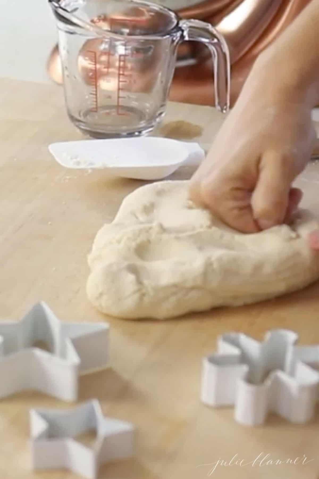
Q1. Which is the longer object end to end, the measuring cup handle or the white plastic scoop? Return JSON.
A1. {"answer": "white plastic scoop"}

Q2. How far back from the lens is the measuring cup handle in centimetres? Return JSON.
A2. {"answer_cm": 90.3}

